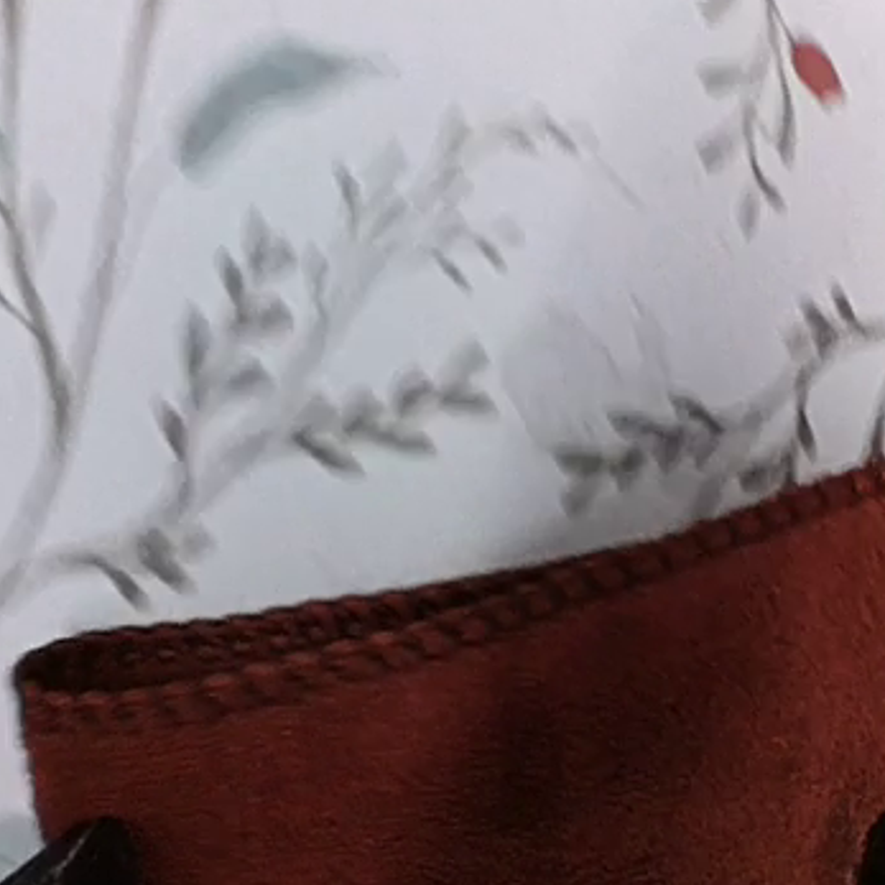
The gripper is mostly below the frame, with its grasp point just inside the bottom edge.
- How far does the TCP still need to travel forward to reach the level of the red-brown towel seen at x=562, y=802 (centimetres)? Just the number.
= 1.5
